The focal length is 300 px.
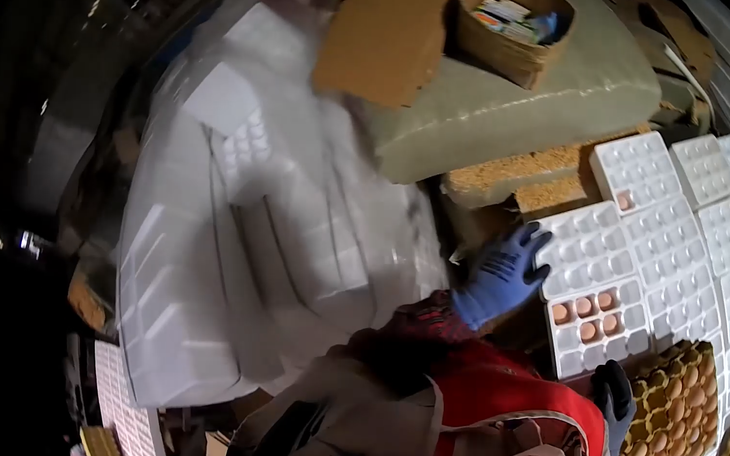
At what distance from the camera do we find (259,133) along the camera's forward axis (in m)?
0.723

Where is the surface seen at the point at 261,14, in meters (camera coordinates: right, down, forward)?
(-0.334, -0.650, 0.699)

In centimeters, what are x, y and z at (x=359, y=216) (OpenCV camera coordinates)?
(-1.0, -2.1, 56.8)

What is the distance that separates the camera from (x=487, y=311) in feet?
1.104

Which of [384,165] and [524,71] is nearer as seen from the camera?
[524,71]

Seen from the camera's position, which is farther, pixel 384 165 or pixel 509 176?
pixel 509 176

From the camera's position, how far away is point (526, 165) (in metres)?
0.654

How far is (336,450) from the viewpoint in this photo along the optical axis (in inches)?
6.29

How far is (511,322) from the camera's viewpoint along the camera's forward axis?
1.079 m

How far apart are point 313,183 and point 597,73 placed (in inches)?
25.63

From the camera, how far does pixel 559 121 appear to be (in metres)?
0.478

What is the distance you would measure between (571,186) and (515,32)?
44.5cm

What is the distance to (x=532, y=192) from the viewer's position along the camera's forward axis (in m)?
0.675

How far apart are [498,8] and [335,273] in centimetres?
59.3

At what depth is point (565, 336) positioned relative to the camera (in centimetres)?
53.8

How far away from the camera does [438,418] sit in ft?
0.662

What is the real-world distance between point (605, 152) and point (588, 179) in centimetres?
9.5

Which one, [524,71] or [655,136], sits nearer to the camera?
[524,71]

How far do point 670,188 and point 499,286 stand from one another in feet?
2.072

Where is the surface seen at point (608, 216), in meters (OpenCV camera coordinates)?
(0.620, -0.031, 0.576)

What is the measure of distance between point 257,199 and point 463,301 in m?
0.567
